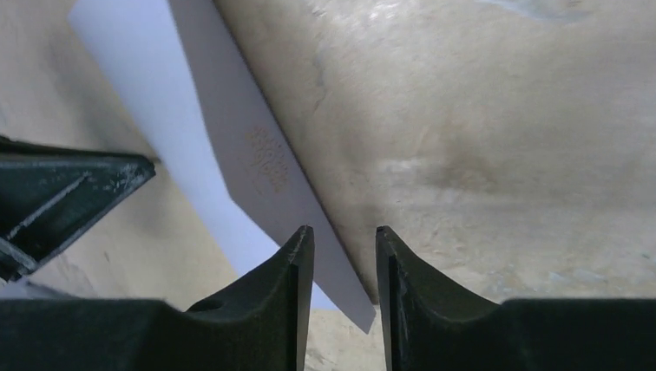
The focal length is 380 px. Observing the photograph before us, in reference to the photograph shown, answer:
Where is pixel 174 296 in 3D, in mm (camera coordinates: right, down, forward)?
(-146, 106, 364)

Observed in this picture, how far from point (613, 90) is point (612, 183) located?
0.107 ft

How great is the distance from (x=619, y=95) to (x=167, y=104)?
0.20m

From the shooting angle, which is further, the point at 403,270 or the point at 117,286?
the point at 117,286

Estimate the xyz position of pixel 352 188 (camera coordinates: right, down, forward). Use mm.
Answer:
(12, 2, 183)

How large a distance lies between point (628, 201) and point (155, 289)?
15.33 inches

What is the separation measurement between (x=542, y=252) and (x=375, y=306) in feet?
0.34

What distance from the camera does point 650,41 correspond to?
0.10 m

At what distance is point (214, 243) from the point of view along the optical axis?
273 mm

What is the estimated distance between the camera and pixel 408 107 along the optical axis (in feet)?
0.48

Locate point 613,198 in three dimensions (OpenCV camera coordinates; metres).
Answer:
(0.100, 0.004, 0.125)

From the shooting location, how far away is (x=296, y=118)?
0.18m

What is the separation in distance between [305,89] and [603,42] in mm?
110

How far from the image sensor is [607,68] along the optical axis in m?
0.11

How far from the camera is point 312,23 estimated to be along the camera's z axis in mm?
151

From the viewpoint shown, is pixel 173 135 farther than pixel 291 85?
Yes

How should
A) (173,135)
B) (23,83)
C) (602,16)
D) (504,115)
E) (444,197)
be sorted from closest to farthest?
1. (602,16)
2. (504,115)
3. (444,197)
4. (173,135)
5. (23,83)

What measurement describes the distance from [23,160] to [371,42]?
19.9 centimetres

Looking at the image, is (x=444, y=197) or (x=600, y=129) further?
(x=444, y=197)

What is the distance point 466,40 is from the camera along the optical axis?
0.410ft

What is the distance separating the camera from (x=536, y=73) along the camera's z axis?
0.12 meters

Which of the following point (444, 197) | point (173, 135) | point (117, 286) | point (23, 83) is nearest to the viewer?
point (444, 197)

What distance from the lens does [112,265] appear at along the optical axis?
40.6cm
